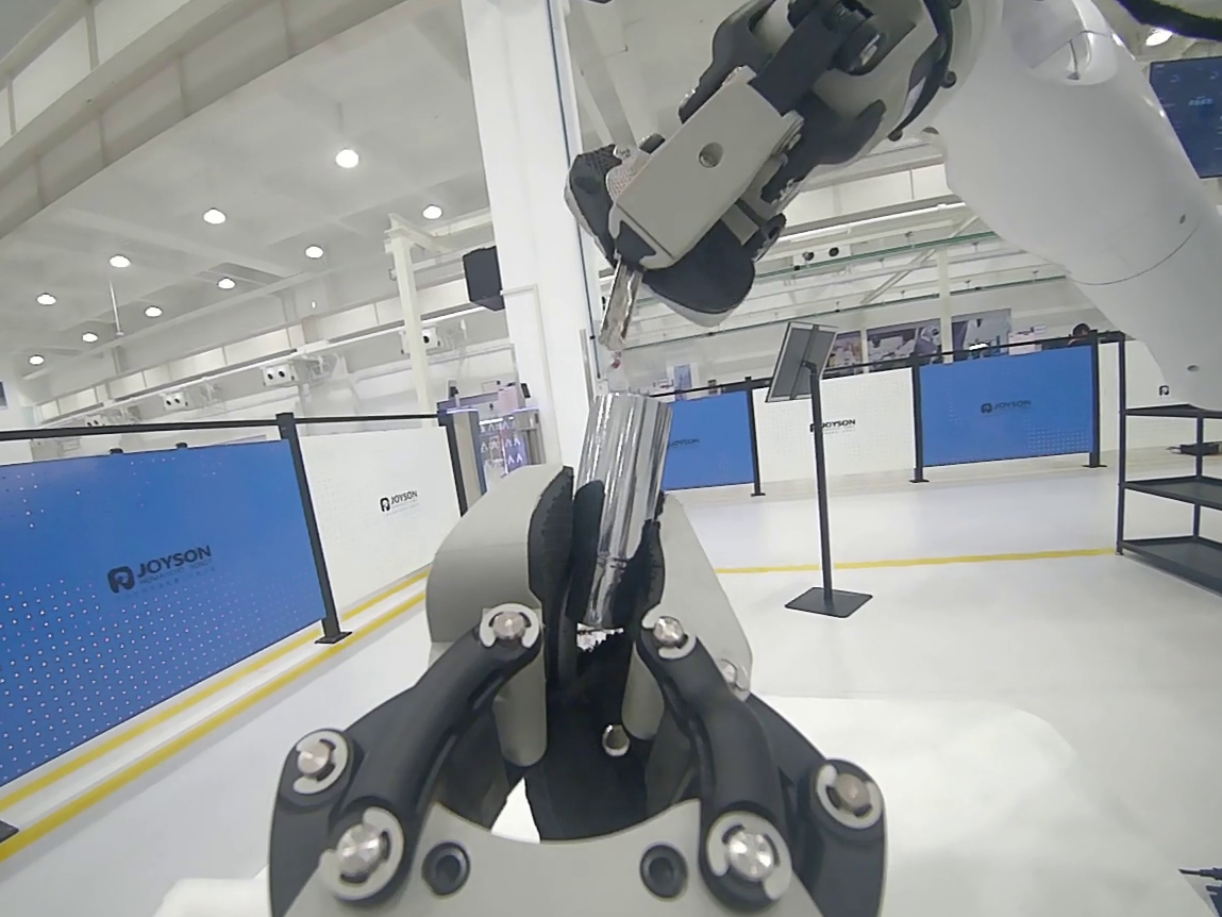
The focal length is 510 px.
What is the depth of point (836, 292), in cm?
582.8
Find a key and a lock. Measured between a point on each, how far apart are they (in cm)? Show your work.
Key: at (617, 310), depth ≈ 12.9 cm
Lock: at (617, 505), depth ≈ 11.2 cm
Gap across the image ≈ 5.0 cm
Depth gap = 12.9 - 11.2 = 1.7 cm
Total distance = √(gap across the image² + depth gap²) = √(5.0² + 1.7²) = 5.3 cm
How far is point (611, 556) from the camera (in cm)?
11.1
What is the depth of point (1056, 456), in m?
4.13
